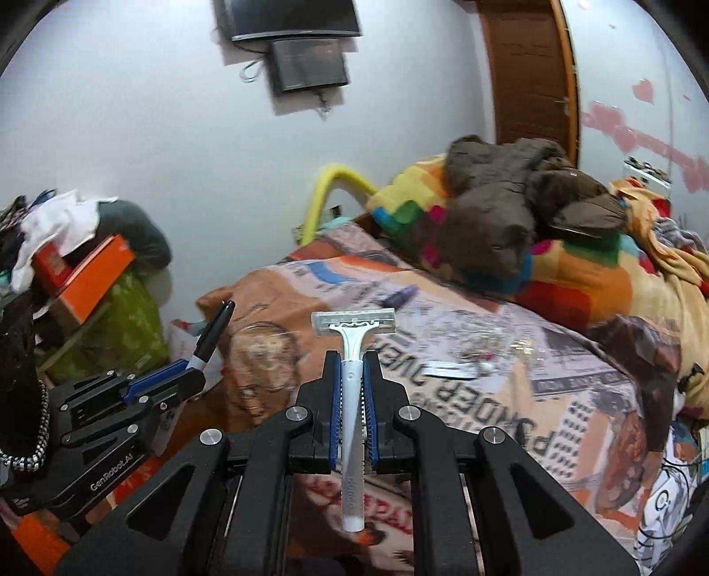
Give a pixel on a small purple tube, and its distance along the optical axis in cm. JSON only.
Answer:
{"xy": [401, 295], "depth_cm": 50.5}

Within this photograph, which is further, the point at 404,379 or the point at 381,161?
the point at 381,161

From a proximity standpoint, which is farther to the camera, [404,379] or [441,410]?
[404,379]

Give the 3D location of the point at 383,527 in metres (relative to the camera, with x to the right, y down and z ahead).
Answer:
(0.050, 0.314, 0.264)

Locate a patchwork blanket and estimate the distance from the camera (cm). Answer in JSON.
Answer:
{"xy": [576, 275], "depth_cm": 38.7}

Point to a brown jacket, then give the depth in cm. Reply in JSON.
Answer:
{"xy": [500, 212], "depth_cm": 40.9}

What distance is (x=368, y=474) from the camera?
1.026 feet

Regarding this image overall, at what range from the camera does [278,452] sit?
6.1cm

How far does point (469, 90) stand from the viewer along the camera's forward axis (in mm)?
1784

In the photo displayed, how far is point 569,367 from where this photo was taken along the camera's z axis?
0.31m

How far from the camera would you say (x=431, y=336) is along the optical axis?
432mm

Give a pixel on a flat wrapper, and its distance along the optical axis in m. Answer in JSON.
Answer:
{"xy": [451, 371], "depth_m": 0.367}

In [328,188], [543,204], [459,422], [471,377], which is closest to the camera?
[459,422]

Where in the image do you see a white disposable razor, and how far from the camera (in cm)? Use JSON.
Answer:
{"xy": [353, 377], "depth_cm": 11.2}

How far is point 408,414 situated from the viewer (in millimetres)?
77

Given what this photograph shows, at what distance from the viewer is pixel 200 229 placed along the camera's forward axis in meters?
1.06

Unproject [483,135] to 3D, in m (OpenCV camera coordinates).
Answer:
(1.391, -1.604, 2.177)

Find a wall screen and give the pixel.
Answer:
[292,17]

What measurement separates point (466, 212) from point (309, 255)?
423 millimetres

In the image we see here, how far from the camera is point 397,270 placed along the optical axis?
599 mm

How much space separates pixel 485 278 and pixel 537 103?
2.47 metres

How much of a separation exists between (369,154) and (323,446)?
5.402 feet

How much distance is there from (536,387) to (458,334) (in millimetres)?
160
